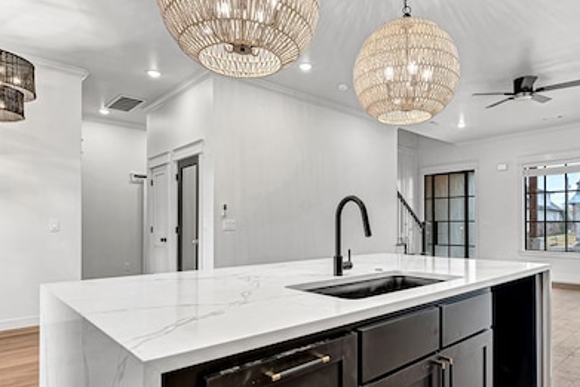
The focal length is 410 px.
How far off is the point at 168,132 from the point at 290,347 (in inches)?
206

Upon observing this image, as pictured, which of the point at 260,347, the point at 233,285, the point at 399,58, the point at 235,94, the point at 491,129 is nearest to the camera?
the point at 260,347

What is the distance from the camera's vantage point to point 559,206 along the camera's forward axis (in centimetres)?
711

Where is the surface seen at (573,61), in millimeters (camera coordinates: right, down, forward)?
(3162, -1461, 4343)

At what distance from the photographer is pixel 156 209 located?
20.2 ft

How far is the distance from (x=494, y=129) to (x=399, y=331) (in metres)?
7.28

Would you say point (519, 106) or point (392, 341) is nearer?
point (392, 341)

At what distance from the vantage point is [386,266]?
2298 mm

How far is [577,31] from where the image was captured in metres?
3.67

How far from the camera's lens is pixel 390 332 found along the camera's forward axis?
4.08ft

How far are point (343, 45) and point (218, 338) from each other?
3.75 m

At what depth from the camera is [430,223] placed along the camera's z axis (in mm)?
9193

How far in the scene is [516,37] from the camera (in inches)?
150

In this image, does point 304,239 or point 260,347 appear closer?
point 260,347

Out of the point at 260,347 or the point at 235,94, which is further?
the point at 235,94

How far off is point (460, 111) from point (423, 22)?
4.80m

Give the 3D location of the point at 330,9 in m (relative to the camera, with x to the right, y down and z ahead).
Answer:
(0.35, -1.50, 3.45)

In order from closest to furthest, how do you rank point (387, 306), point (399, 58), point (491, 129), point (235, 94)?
point (387, 306) < point (399, 58) < point (235, 94) < point (491, 129)

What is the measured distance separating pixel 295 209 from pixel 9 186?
3.10 meters

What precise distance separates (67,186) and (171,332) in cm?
445

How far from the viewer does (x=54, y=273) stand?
15.3 feet

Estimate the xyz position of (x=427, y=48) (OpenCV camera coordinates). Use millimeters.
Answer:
(692, -713, 2009)

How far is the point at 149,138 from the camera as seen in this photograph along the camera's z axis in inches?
252
